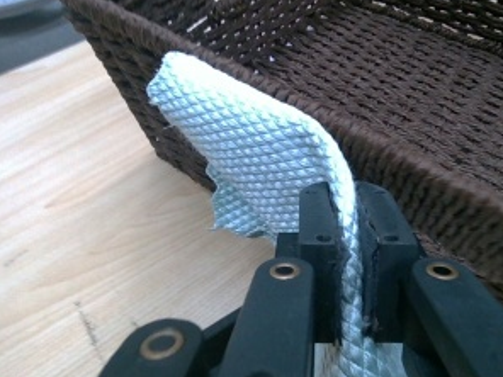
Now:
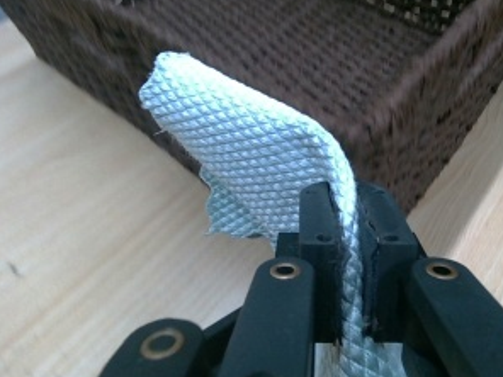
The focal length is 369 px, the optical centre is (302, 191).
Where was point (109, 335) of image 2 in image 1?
out of view
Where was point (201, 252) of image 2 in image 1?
hidden
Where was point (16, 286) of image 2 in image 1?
hidden
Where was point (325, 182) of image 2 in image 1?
moved
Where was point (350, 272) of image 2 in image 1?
moved
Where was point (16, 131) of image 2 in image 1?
[135, 154]
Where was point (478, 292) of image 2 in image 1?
on the gripper
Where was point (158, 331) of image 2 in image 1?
on the gripper
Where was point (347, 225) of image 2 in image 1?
moved
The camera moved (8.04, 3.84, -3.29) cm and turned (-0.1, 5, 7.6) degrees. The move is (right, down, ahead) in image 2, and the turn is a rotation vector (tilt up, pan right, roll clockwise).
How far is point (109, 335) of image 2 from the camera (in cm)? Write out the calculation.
Same point in image 1: out of view, so can't triangulate
Depth by eye: about 19.6 cm
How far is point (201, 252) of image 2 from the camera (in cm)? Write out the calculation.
Same point in image 1: hidden, so can't triangulate
Depth by eye: about 22.4 cm
